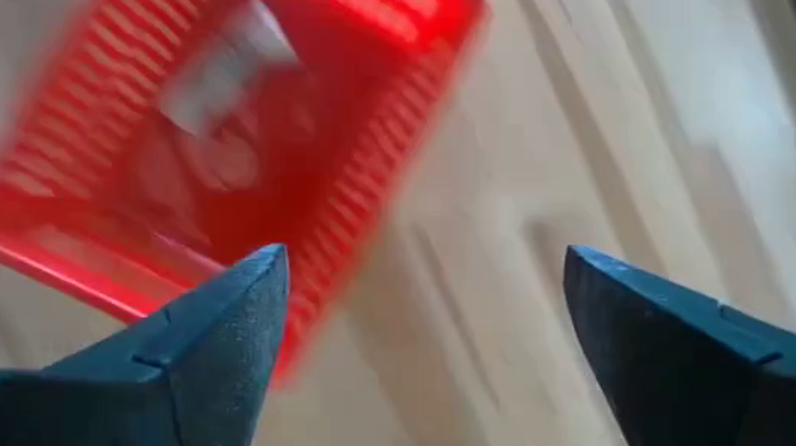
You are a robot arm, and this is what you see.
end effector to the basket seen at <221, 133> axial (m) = 0.10
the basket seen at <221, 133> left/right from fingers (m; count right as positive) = -0.08
